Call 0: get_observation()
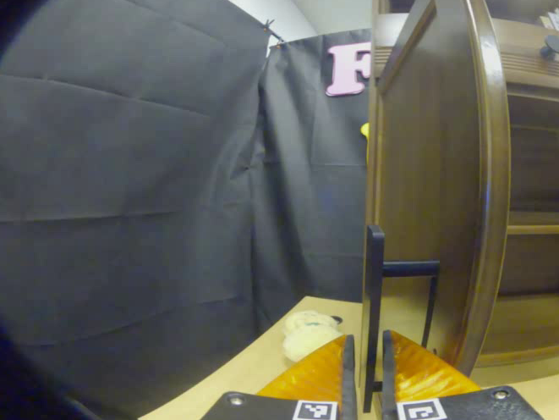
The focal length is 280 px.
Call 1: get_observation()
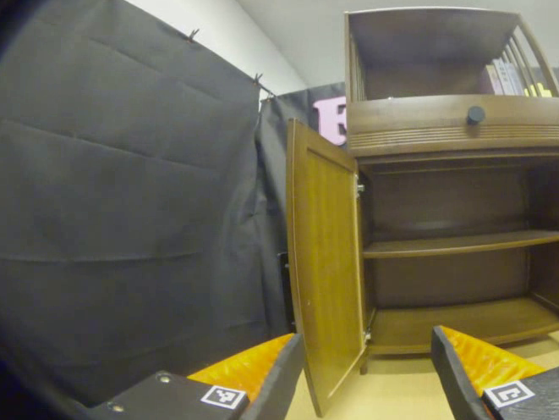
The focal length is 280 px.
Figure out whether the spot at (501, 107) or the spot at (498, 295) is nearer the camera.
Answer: the spot at (501, 107)
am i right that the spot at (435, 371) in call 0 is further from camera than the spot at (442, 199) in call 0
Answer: no
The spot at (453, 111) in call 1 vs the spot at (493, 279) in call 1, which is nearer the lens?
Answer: the spot at (453, 111) in call 1
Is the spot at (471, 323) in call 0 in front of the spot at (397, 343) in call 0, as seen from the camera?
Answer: yes
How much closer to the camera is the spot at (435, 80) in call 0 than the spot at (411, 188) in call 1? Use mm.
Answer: 700 mm
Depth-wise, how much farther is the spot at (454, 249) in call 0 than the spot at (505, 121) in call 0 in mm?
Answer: 25 mm
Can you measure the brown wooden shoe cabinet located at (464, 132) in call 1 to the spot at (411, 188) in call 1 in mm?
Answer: 357 mm
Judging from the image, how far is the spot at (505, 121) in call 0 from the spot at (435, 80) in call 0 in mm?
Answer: 53 mm
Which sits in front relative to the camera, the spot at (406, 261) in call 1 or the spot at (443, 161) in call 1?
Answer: the spot at (443, 161) in call 1
